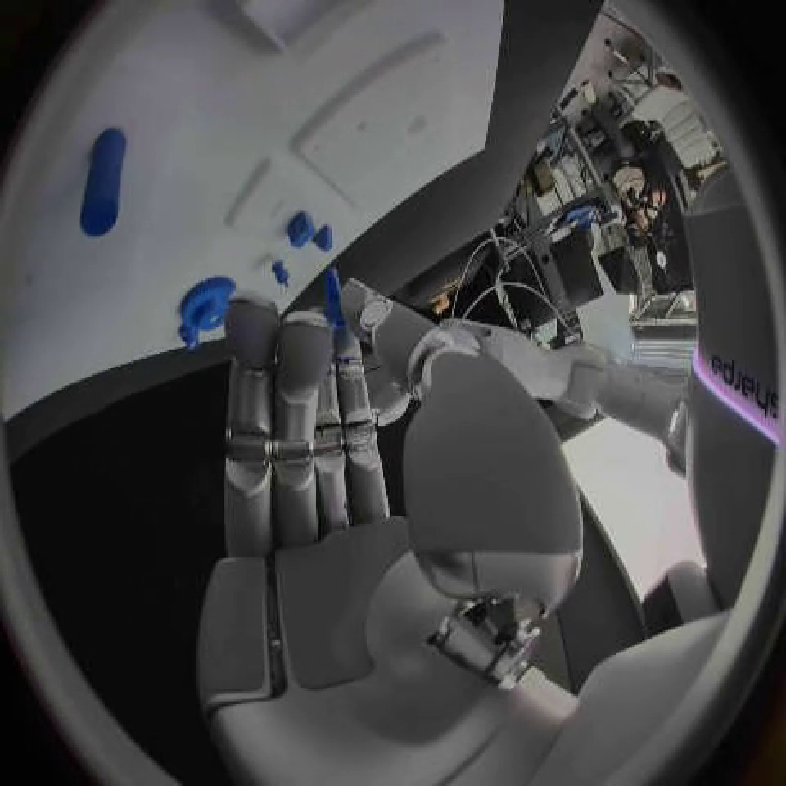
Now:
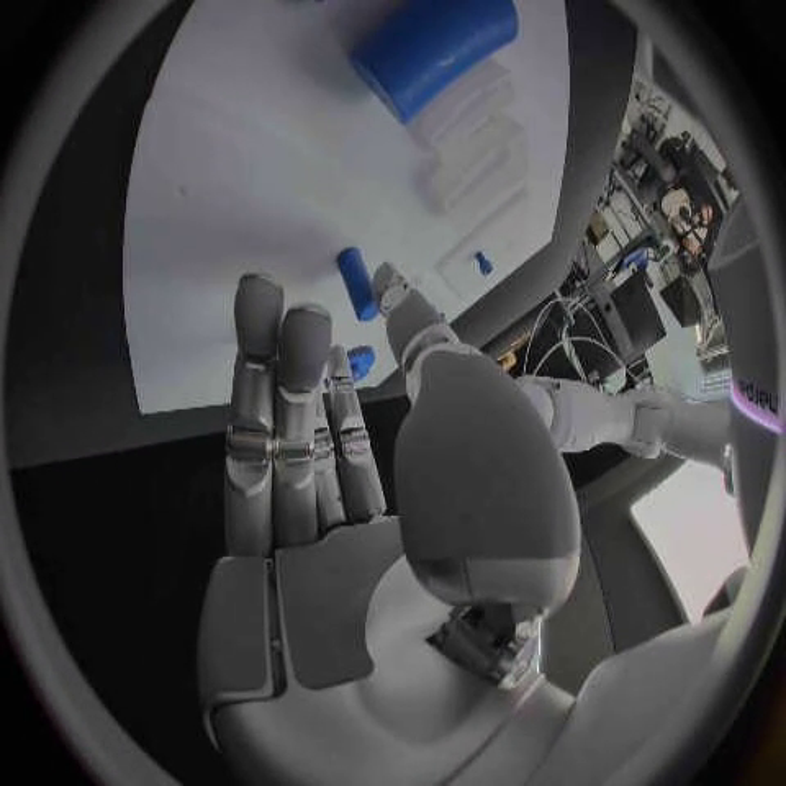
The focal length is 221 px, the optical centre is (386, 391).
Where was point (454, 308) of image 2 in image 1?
[349, 222]
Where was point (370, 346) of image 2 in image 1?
[229, 276]
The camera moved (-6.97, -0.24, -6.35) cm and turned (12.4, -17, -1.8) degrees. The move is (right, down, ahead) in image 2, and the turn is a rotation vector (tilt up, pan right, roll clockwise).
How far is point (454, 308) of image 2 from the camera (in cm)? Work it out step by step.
Match in image 1: (349, 222)
Lens distortion: too large to triangulate
Estimated depth ≈ 31.6 cm
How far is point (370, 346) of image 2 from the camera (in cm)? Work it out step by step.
Match in image 1: (229, 276)
Lens distortion: too large to triangulate
Estimated depth ≈ 28.5 cm
